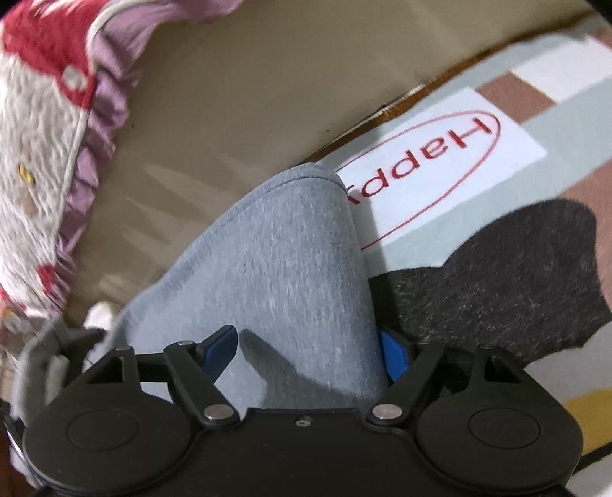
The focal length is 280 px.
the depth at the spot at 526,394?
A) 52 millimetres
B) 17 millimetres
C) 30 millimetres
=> A) 52 millimetres
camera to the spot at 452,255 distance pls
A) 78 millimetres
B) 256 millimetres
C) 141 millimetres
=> C) 141 millimetres
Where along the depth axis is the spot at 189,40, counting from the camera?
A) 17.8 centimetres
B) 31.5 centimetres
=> A) 17.8 centimetres
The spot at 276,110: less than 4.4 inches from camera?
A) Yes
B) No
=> B) No
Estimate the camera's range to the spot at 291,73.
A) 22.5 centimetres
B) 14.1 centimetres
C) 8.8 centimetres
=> A) 22.5 centimetres
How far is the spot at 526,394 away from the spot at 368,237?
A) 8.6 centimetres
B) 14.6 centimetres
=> B) 14.6 centimetres
